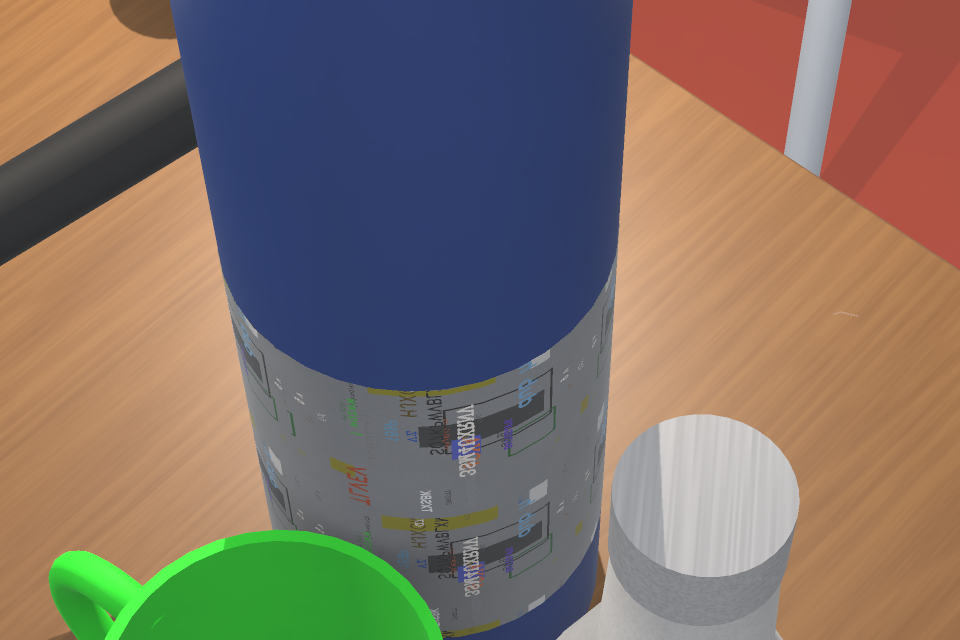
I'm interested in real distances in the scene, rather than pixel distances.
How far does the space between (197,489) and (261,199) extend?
0.220 meters

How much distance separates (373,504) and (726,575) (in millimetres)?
165

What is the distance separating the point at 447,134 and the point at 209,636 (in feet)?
0.648

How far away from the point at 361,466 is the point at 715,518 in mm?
148

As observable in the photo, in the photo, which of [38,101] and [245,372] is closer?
[245,372]

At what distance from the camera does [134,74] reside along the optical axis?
701 millimetres

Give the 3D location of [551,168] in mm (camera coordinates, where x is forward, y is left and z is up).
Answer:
(400, -13, 28)

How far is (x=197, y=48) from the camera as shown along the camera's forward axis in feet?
1.289

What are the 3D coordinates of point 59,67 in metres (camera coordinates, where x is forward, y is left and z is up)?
(0.703, 0.138, 0.083)

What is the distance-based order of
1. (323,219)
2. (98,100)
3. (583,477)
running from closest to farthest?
(323,219), (583,477), (98,100)

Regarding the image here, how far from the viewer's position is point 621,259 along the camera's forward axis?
656 mm

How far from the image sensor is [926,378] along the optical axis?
630mm

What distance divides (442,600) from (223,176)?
15.0cm

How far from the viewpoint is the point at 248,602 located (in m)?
0.527

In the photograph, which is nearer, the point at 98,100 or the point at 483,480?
the point at 483,480

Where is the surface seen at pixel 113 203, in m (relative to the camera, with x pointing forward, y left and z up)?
(0.671, 0.115, 0.036)

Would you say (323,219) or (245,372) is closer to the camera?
(323,219)

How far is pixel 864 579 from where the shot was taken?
592 mm

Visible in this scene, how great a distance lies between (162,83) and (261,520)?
13.5 centimetres

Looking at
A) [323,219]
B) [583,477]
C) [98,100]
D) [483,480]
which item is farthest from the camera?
[98,100]

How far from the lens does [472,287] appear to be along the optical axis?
0.418 m

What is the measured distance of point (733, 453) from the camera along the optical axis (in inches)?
13.68

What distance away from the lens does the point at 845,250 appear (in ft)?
2.154
